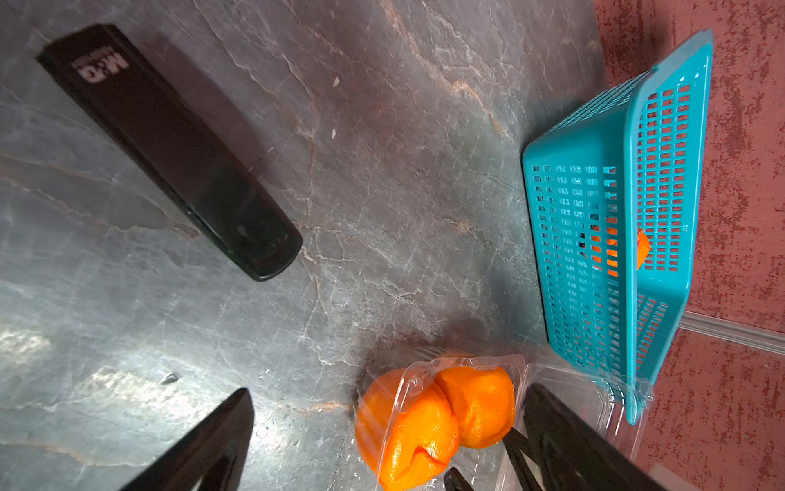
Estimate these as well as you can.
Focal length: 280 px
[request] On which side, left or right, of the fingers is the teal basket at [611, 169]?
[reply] right
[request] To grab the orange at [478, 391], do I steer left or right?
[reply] right
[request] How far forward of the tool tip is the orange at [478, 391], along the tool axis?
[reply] 0.083 m
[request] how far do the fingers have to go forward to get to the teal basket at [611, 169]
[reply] 0.158 m
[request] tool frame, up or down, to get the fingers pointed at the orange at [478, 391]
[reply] down
